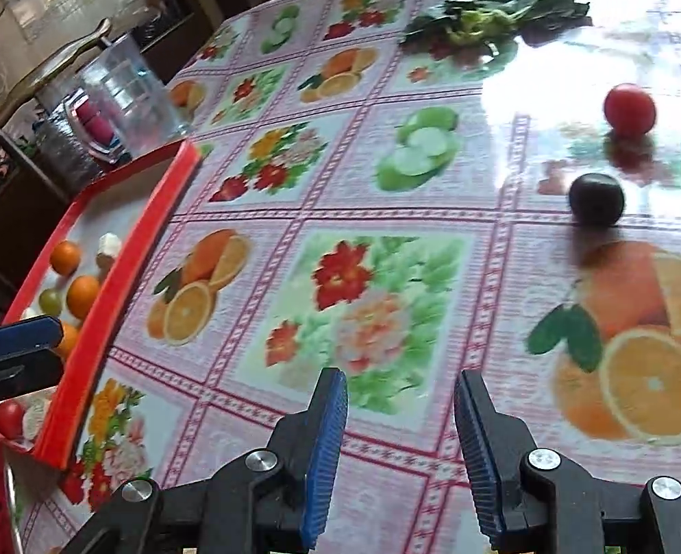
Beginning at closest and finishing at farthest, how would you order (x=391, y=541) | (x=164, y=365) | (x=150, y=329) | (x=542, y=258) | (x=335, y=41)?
(x=391, y=541)
(x=542, y=258)
(x=164, y=365)
(x=150, y=329)
(x=335, y=41)

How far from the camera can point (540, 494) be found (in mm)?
69

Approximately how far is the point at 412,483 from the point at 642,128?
212mm

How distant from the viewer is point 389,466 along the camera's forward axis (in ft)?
0.48

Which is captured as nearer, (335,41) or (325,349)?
(325,349)

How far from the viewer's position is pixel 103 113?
1.344 ft

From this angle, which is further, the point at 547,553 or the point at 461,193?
the point at 461,193

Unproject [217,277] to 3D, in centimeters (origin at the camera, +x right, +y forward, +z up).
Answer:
(-7.9, 26.1, 0.0)

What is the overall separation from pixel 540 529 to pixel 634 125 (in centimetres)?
21.3

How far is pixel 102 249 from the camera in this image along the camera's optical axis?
319 mm

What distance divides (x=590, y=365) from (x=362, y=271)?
118mm

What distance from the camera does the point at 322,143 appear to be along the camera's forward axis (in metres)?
0.31

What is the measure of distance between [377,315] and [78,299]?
24.4 cm

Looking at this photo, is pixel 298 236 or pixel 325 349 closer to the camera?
pixel 325 349

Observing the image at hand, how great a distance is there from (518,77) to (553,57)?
0.04 meters

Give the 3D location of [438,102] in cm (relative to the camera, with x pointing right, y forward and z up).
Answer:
(6.9, 28.3, 12.7)

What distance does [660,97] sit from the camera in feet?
0.64

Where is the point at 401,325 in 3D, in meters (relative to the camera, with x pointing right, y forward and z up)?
(0.026, 0.183, -0.021)

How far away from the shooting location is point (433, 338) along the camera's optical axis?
0.565 ft

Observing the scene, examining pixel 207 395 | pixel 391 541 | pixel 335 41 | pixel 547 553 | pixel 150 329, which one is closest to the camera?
pixel 547 553

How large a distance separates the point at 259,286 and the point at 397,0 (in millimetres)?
371

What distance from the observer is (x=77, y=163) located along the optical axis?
767 mm

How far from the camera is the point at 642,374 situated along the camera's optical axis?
12.2cm
